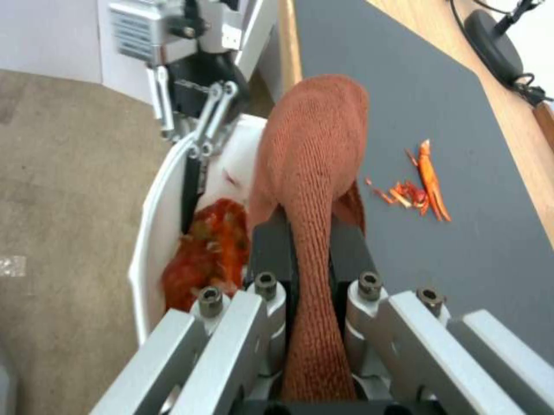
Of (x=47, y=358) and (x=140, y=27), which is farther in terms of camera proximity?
(x=47, y=358)

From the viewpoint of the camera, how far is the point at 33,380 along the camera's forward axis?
2.123 feet

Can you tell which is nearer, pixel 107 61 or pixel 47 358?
pixel 47 358

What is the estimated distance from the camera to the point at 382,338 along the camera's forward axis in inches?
3.16

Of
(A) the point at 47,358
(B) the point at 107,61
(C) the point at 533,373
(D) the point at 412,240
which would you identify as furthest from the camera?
(B) the point at 107,61

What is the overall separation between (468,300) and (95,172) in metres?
0.970

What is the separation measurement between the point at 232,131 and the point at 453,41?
0.489m

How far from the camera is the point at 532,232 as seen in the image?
15.22 inches

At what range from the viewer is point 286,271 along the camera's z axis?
9.8 cm

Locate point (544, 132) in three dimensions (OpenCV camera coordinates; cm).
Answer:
(55.4, -12.0, 57.7)

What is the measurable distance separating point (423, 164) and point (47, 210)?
3.043ft

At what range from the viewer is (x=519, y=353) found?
65mm

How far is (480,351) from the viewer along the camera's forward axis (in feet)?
0.226

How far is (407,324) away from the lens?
2.76 inches

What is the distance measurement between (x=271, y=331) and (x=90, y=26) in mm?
1005

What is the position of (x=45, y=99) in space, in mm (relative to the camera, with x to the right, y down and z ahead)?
(-734, -263, 885)

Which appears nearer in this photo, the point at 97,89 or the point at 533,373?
the point at 533,373

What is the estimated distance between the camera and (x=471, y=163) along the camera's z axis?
0.370m

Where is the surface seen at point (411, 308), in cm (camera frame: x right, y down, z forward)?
(3.6, 2.0, 7.4)

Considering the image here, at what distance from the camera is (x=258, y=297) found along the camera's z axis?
8.3 cm

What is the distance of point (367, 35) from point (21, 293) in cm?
87.4

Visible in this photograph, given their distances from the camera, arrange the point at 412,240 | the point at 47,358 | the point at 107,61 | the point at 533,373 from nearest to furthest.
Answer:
the point at 533,373 → the point at 412,240 → the point at 47,358 → the point at 107,61

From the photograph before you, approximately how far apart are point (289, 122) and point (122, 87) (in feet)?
3.343
